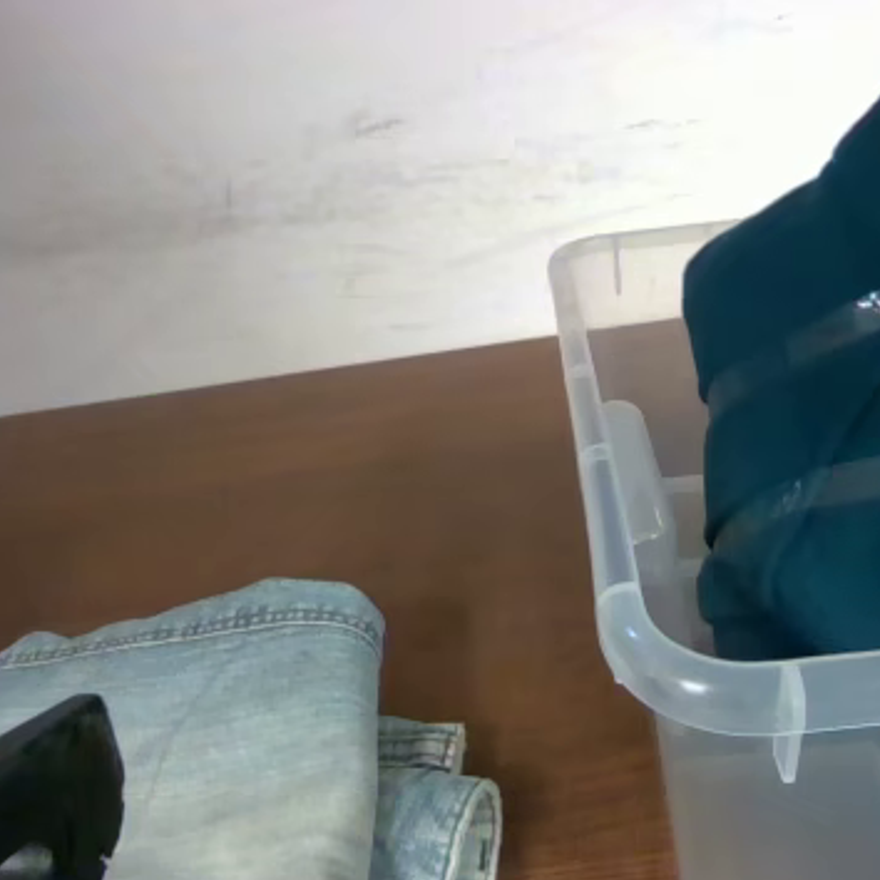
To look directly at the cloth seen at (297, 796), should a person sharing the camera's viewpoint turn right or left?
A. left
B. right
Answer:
A.
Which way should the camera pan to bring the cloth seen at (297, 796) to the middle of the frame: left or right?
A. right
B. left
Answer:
B.
